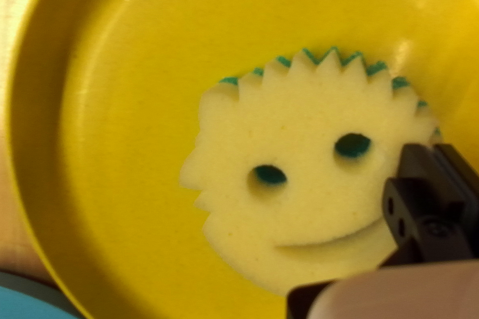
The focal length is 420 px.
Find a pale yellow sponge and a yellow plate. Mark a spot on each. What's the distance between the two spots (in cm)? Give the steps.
Pale yellow sponge: pixel (308, 185), depth: about 16.1 cm
Yellow plate: pixel (134, 288), depth: about 22.5 cm
Gap across the image: about 10.2 cm
Depth gap = 22.5 - 16.1 = 6.4 cm
Straight-line distance = sqrt(gap across the image^2 + depth gap^2) = sqrt(10.2^2 + 6.4^2) = 12.0 cm
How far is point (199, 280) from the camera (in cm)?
22.5
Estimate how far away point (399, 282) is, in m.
0.076
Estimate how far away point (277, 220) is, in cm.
16.6
